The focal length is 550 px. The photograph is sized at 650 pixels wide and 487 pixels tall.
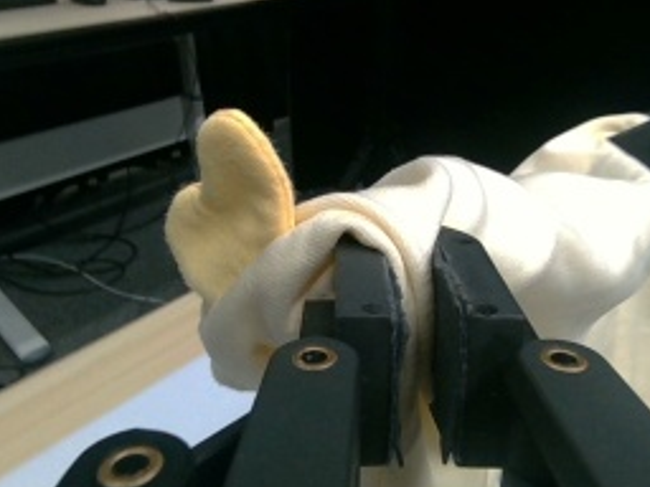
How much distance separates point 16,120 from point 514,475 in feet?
5.979

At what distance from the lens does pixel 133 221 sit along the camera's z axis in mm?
1912

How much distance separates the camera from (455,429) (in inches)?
3.24

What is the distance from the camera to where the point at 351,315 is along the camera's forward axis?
0.256 ft

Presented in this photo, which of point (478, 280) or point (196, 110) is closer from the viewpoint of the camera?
point (478, 280)

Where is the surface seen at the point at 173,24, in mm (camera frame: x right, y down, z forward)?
(-328, -479, 1211)

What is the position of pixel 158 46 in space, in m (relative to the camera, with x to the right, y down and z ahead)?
(-0.533, -0.634, 1.793)

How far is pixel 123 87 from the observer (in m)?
1.756

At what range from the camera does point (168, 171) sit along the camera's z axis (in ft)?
7.232

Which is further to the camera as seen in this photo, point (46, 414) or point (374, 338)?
point (46, 414)

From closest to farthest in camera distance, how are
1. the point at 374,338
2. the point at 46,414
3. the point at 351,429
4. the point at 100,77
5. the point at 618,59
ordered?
the point at 351,429
the point at 374,338
the point at 46,414
the point at 618,59
the point at 100,77

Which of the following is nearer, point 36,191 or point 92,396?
point 92,396

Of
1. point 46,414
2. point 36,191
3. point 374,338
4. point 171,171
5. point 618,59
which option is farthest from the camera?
point 171,171

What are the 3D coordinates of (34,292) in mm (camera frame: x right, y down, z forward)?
(-832, 142, 1627)

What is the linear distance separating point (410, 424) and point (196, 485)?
0.048m

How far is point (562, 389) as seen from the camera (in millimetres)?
63

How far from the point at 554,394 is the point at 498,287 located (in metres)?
0.023

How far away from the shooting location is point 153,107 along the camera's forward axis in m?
1.780

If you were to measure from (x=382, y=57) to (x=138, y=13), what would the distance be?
0.618 metres

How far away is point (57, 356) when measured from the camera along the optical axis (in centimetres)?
142.5

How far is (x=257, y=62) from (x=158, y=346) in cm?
195.9

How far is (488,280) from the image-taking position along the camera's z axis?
3.33 inches

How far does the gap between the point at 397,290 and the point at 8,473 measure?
0.402m
